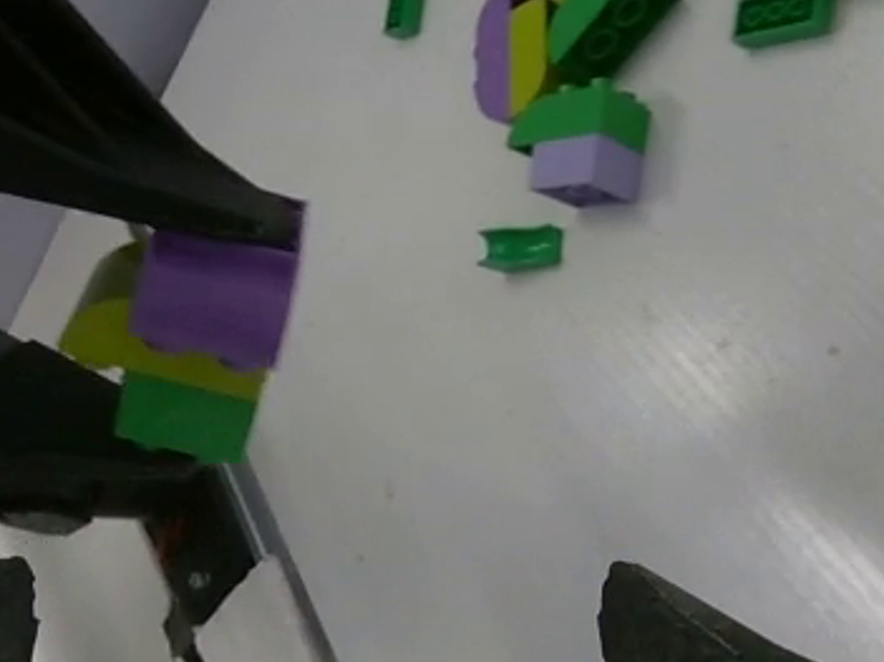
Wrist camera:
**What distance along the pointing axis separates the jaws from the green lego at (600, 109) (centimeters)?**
In the gripper's forward direction, the gap from the tips to the green lego at (600, 109) measures 26 centimeters.

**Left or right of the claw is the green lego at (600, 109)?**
To reach the green lego at (600, 109), the hand has to go right.

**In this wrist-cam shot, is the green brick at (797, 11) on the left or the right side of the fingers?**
To line up with the green brick at (797, 11), the gripper must shift right.

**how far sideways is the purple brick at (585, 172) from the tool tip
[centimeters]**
I need to move sideways to line up with the purple brick at (585, 172), and the move is 9 centimeters to the right.

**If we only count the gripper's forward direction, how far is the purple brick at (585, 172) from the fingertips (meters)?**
The remaining forward travel before the fingers are even with the purple brick at (585, 172) is 0.25 meters.

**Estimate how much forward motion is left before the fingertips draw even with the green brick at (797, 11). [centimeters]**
The gripper's remaining advance to be level with the green brick at (797, 11) is 26 centimeters.

